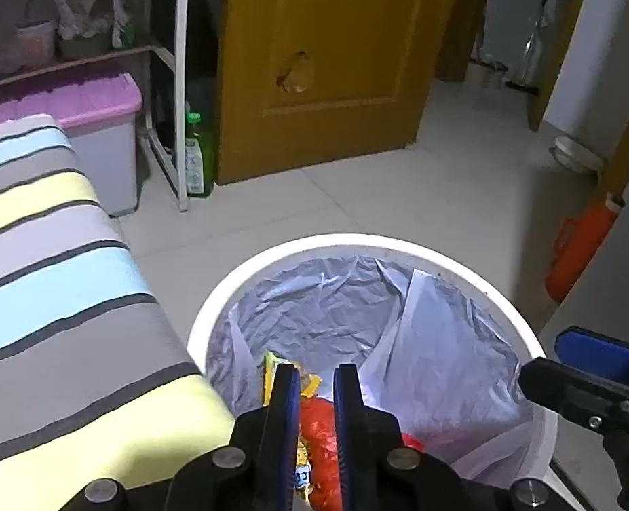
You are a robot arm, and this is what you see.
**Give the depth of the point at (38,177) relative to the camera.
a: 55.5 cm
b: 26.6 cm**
b

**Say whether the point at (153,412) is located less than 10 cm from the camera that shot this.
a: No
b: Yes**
a

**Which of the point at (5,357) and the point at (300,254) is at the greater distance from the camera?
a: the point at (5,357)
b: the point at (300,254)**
b

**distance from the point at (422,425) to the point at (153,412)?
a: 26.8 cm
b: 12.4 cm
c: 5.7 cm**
a

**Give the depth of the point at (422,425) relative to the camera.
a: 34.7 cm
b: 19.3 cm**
a

